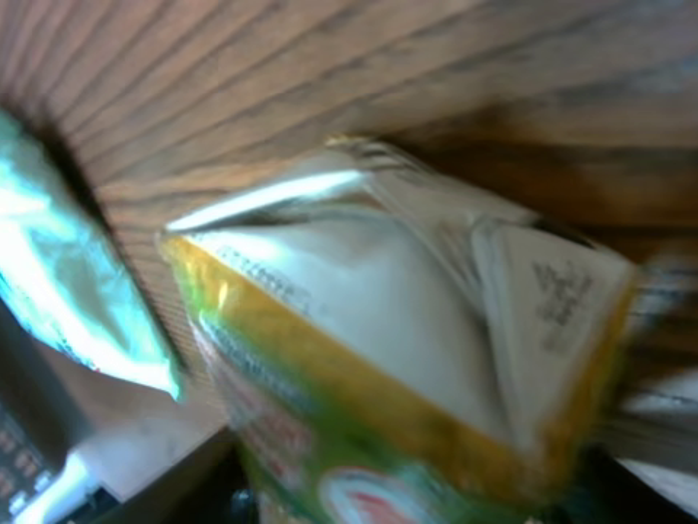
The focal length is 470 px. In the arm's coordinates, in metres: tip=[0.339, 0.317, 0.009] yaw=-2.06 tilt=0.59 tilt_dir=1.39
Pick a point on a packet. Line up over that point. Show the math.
Packet: pixel (406, 313)
Where the gripper would land: (444, 373)
Gap right in the picture ≈ 0.010 m, after correcting for the viewing angle (in raw pixels, the point is left of the landing spot)
Gap up in the picture ≈ 0.044 m
Picture right, in the arm's axes = (cos(yaw), sin(yaw)) = (cos(-2.06), sin(-2.06)) = (-0.470, -0.883)
Picture up, in the arm's axes = (-sin(yaw), cos(yaw)) = (0.883, -0.470)
Move = gap right × picture right + gap up × picture up = 0.010 × (-0.470, -0.883) + 0.044 × (0.883, -0.470) = (0.034, -0.030) m
Goal = tip + move = (0.339, 0.317) + (0.034, -0.030) = (0.373, 0.287) m
Length of the move = √(0.034² + (-0.030)²) = 0.045 m
Lined up before the move (within 0.02 m)? 0.045 ≥ 0.02, so no
